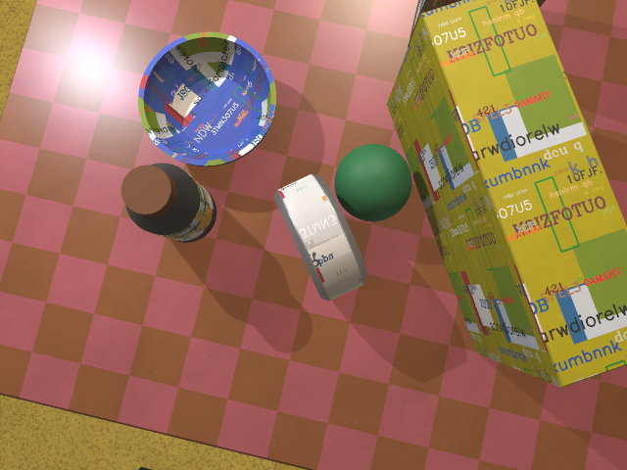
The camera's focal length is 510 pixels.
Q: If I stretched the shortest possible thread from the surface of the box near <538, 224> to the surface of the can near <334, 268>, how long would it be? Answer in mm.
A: Approximately 65 mm.
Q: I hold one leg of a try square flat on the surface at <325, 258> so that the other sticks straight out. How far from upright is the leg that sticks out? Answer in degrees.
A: Approximately 23°.
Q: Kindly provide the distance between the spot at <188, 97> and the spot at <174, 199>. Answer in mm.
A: Approximately 123 mm.
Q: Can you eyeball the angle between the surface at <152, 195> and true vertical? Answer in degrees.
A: Approximately 90°.
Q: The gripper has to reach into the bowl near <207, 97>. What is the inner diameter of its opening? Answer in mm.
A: Approximately 93 mm.
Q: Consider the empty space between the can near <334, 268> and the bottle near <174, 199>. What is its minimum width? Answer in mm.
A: Approximately 49 mm.
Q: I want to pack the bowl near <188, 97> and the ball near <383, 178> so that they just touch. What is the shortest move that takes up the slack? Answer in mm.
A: Approximately 57 mm.
